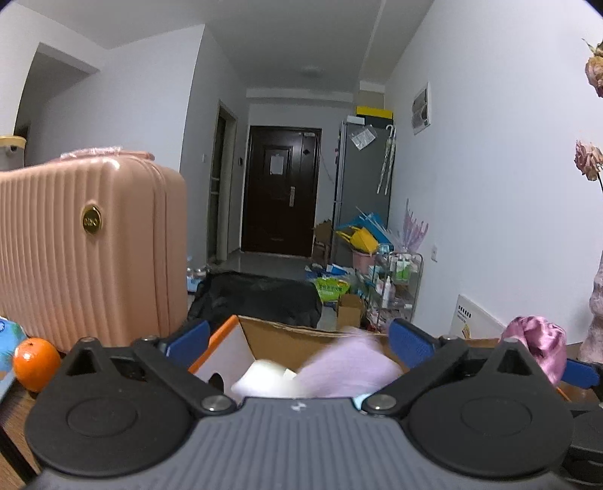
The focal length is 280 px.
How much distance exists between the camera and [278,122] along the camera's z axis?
4218 mm

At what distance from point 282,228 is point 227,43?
292.9 cm

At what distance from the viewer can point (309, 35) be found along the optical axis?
2.29 metres

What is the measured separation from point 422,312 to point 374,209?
135.1 cm

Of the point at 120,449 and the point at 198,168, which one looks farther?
the point at 198,168

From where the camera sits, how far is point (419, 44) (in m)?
1.69

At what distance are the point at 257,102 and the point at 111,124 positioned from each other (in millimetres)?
2567

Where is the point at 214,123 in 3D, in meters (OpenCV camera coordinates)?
(-0.991, -1.480, 2.916)

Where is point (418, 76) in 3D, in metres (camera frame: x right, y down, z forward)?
(0.946, -1.396, 1.789)

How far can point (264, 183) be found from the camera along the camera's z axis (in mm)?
4441

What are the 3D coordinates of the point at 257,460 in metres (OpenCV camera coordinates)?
(-0.008, 0.038, 0.041)

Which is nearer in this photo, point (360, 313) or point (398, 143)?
point (360, 313)

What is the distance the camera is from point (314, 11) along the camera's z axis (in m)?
1.83

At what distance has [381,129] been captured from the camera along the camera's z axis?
8.426ft

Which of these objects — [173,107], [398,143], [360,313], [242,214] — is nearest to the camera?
[360,313]

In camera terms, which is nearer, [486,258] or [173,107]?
[486,258]

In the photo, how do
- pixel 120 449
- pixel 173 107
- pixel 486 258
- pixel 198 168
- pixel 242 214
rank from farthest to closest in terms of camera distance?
pixel 242 214, pixel 198 168, pixel 173 107, pixel 486 258, pixel 120 449

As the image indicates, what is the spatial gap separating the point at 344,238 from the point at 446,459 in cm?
254.8

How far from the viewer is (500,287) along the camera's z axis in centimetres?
88.6

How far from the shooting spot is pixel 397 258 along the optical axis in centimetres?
171.6

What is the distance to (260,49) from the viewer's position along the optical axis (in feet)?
8.70

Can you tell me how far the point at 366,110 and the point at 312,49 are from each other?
970 mm

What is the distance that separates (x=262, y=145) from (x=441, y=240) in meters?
3.59
